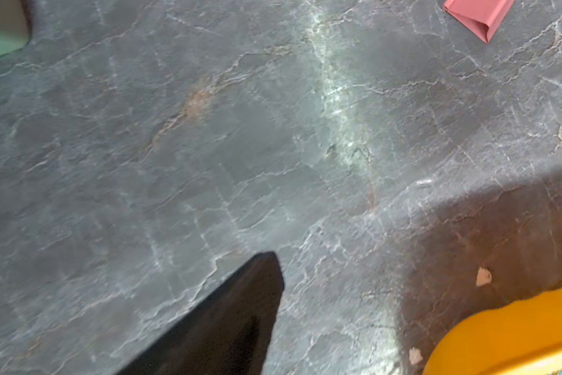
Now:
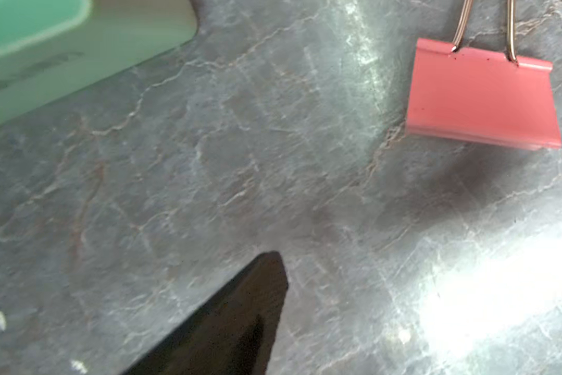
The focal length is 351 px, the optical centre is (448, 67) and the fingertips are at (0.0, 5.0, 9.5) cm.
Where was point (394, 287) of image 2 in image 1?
[155, 243]
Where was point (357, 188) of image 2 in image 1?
[135, 163]
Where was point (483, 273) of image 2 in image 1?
[231, 234]
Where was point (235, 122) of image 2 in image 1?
[47, 109]
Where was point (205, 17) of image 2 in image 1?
[37, 32]
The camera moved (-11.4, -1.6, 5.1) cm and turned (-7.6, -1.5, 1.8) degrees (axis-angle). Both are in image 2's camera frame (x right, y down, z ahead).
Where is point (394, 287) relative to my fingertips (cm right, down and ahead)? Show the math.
In image 1: (155, 243)
Lens distortion: small
With the camera's turn undone = (155, 243) rotated by (7.6, 1.5, -1.8) degrees = (190, 193)
Parallax in x = 190 - 394 = -204 px
Pixels from centre = 190 - 448 = -258 px
Depth = (focal length × move right - pixels from centre × move ahead) / parallax = (351 × (-11.4) - (-258) × 5.1) / (-204) = (-4001.4 - (-1315.8)) / (-204) = -2685.6 / (-204) = 13.2 cm
Right of the camera ≈ -2.1 cm
Down from the camera ≈ 7.8 cm
Offset = (right, down, depth) - fingertips = (-2.1, 7.8, 13.2) - (0.0, 5.0, 9.5) = (-2.1, 2.8, 3.7) cm
Between the fingers? no
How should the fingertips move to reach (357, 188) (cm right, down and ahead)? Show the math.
In image 1: (135, 163)
Lens distortion: small
With the camera's turn undone = (135, 163) rotated by (7.6, 1.5, -1.8) degrees = (162, 122)
Parallax in x = 162 - 357 = -195 px
Pixels from centre = 162 - 448 = -286 px
Depth = (focal length × move right - pixels from centre × move ahead) / parallax = (351 × (-11.4) - (-286) × 5.1) / (-195) = (-4001.4 - (-1458.6)) / (-195) = -2542.8 / (-195) = 13.0 cm
Right of the camera ≈ -3.4 cm
Down from the camera ≈ 4.2 cm
Offset = (right, down, depth) - fingertips = (-3.4, 4.2, 13.0) - (0.0, 5.0, 9.5) = (-3.4, -0.8, 3.5) cm
Between the fingers? no
